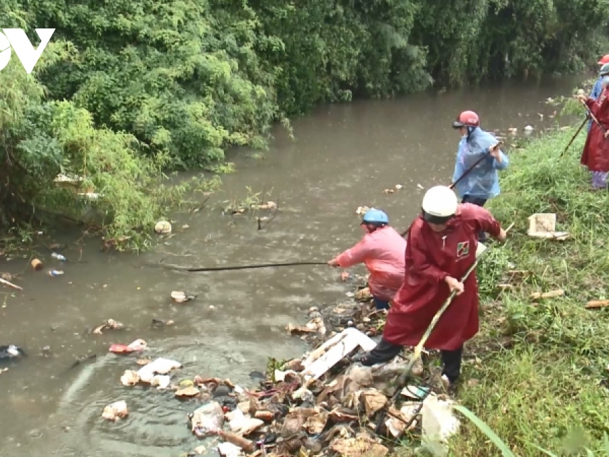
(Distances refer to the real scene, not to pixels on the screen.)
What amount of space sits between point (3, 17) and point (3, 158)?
2847 millimetres

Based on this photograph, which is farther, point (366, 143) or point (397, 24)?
point (397, 24)

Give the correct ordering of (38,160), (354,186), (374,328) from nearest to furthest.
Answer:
1. (374,328)
2. (38,160)
3. (354,186)

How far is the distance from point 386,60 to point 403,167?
7.43m

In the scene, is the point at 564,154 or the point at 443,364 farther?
the point at 564,154

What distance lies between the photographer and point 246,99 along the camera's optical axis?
1122cm

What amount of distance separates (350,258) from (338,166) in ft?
19.4

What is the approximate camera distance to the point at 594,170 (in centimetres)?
648

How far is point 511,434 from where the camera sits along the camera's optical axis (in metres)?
3.25

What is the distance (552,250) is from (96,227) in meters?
4.67

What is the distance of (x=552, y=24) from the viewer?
22.4 m

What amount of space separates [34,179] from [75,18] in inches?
172

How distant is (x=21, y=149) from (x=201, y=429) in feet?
12.2

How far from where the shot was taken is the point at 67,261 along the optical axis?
21.6 ft

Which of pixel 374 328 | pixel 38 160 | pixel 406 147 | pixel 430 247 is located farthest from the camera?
pixel 406 147

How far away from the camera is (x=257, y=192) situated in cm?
907

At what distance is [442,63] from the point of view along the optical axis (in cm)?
2033

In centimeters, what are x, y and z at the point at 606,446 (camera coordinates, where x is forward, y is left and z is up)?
(222, -101, -73)

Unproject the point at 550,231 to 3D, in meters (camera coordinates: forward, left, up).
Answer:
(5.80, -2.15, -0.03)

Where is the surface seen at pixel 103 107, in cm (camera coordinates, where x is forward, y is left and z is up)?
(957, 291, 176)

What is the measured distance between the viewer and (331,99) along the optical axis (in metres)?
16.3

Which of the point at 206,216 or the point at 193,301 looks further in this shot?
the point at 206,216

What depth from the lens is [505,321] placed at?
176 inches
